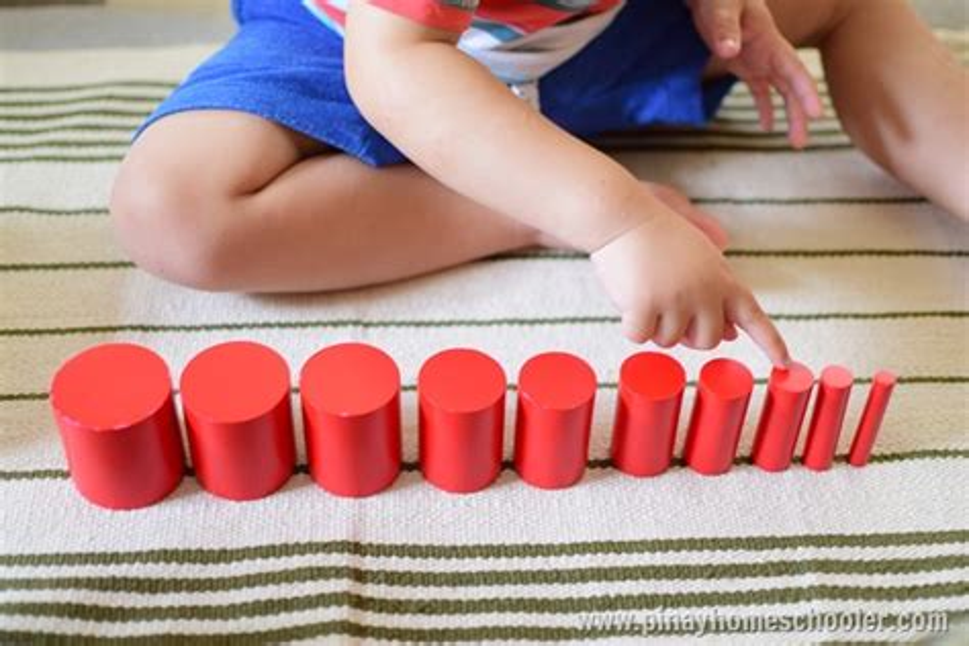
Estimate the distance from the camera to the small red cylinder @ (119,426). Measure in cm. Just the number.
78

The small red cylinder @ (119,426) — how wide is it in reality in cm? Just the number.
5

